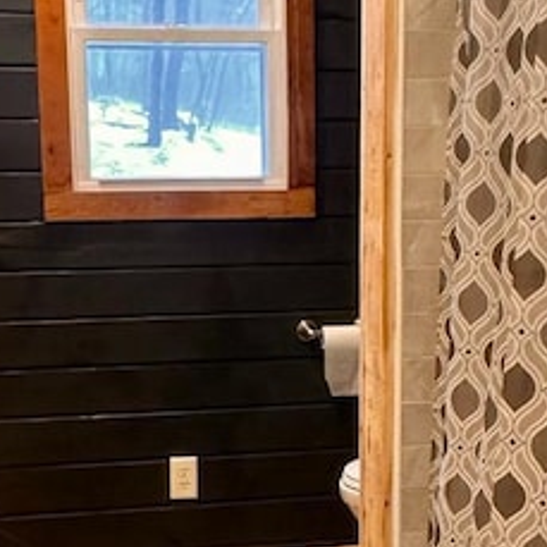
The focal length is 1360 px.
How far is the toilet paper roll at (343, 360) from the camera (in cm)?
370.9
